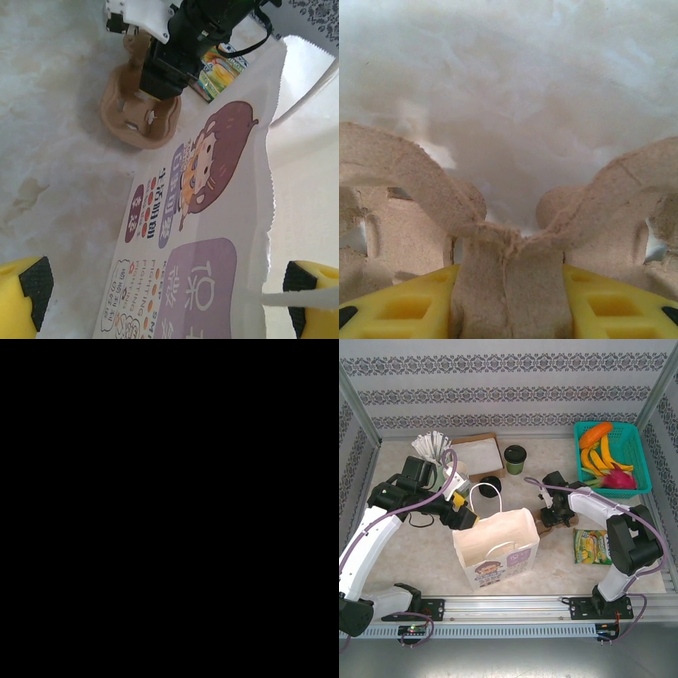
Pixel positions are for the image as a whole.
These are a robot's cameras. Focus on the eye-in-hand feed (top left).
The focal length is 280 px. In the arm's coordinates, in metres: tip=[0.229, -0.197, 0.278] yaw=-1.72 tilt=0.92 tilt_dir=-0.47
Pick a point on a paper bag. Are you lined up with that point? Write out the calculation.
Paper bag: pixel (227, 233)
Going straight down, the gripper lands at: (79, 283)
Gap right in the picture ~ 0.041 m
Gap up in the picture ~ 0.020 m
Picture right, in the arm's axes = (cos(yaw), sin(yaw)) = (cos(-1.72), sin(-1.72)) = (-0.149, -0.989)
Picture up, in the arm's axes = (-sin(yaw), cos(yaw)) = (0.989, -0.149)
Move = gap right * picture right + gap up * picture up = 0.041 * (-0.149, -0.989) + 0.020 * (0.989, -0.149) = (0.014, -0.044) m
Target = tip + move = (0.229, -0.197) + (0.014, -0.044) = (0.243, -0.241) m
Distance to move = sqrt(0.014**2 + (-0.044)**2) = 0.046 m
Lined up (within 0.02 m)? 0.046 >= 0.02, so no
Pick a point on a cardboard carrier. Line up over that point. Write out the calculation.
Cardboard carrier: pixel (139, 113)
Going straight down, the gripper lands at: (79, 283)
Gap right in the picture ~ 0.055 m
Gap up in the picture ~ 0.234 m
Picture right, in the arm's axes = (cos(yaw), sin(yaw)) = (cos(-1.72), sin(-1.72)) = (-0.149, -0.989)
Picture up, in the arm's axes = (-sin(yaw), cos(yaw)) = (0.989, -0.149)
Move = gap right * picture right + gap up * picture up = 0.055 * (-0.149, -0.989) + 0.234 * (0.989, -0.149) = (0.223, -0.089) m
Target = tip + move = (0.229, -0.197) + (0.223, -0.089) = (0.452, -0.286) m
Distance to move = sqrt(0.223**2 + (-0.089)**2) = 0.240 m
Lined up already (within 0.02 m)? 0.240 >= 0.02, so no
